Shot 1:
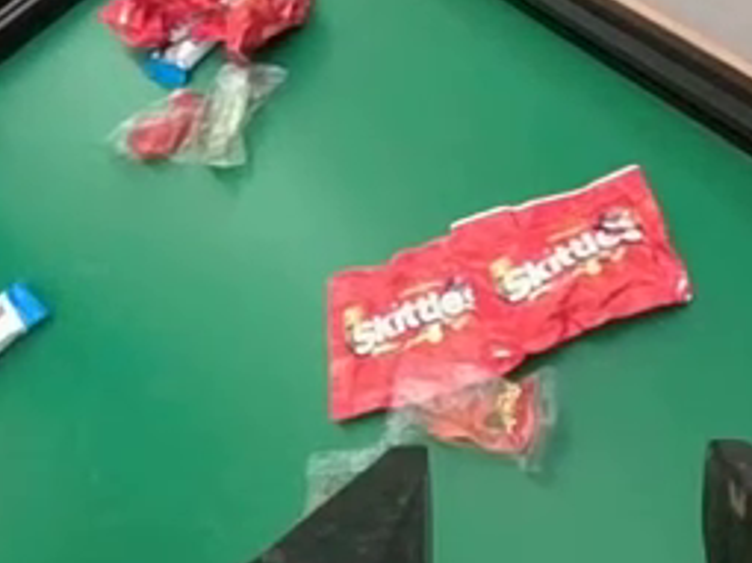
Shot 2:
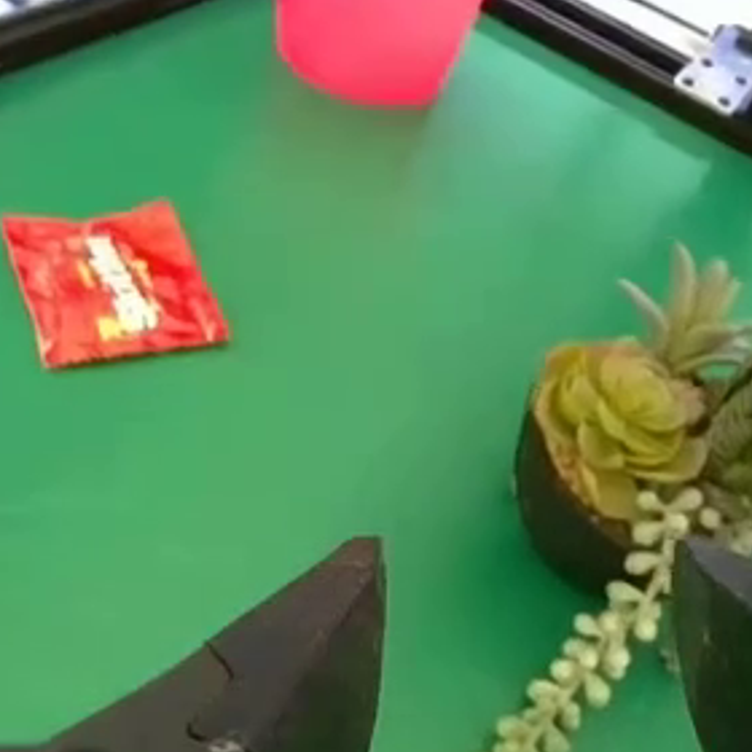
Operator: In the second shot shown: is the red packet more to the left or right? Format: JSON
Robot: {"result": "left"}
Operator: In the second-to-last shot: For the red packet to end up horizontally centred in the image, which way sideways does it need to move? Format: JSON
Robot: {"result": "left"}
